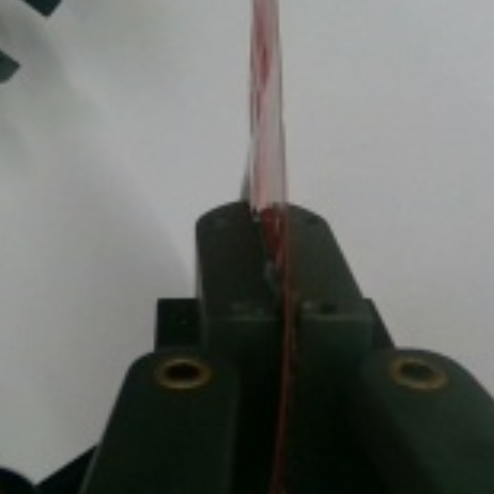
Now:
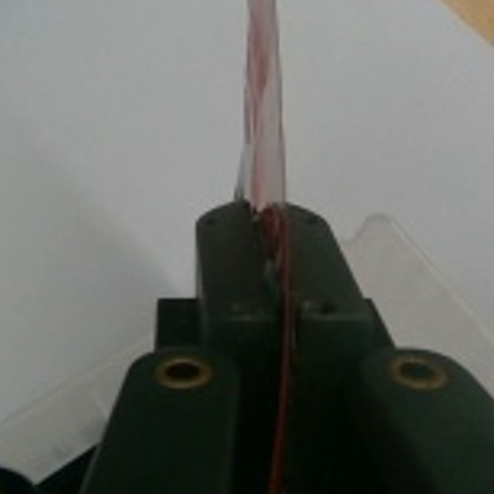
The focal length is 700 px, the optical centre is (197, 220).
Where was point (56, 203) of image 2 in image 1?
hidden
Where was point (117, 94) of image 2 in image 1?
hidden
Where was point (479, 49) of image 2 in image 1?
out of view
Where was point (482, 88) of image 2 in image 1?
out of view
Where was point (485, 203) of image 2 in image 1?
out of view
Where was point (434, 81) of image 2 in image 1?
out of view
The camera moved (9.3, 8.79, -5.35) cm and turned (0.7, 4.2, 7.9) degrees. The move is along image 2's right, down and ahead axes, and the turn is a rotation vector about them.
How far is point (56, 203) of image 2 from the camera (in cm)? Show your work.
In image 1: hidden, so can't triangulate
Depth by eye ≈ 40.8 cm
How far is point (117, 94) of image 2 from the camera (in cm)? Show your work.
In image 1: hidden, so can't triangulate
Depth by eye ≈ 44.2 cm
